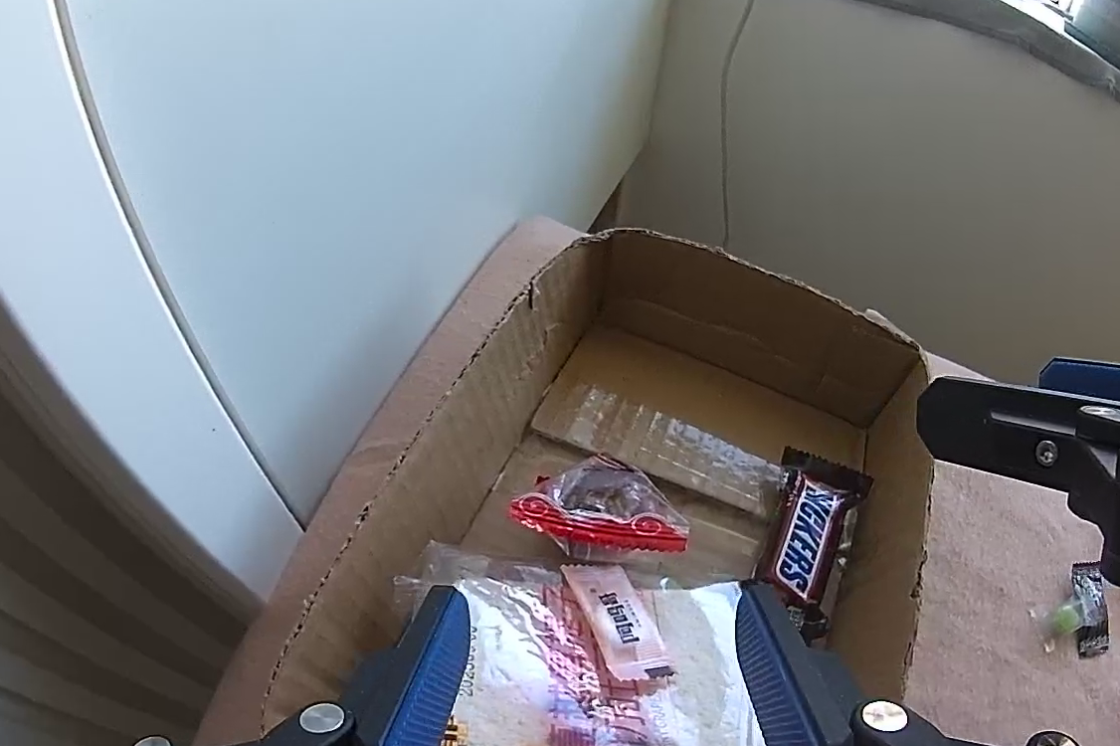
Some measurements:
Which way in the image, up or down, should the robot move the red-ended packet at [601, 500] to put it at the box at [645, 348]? up
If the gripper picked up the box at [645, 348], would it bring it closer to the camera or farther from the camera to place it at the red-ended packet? closer
